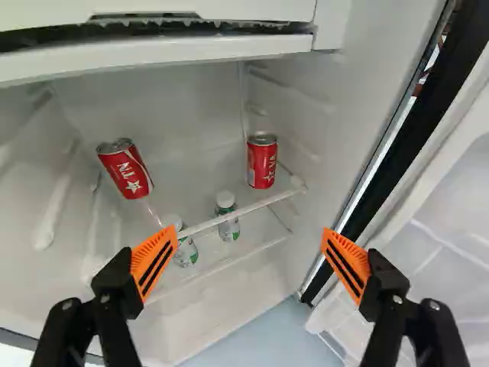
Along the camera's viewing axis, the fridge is 40.5 centimetres out.
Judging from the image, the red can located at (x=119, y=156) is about 10.6 centimetres long.
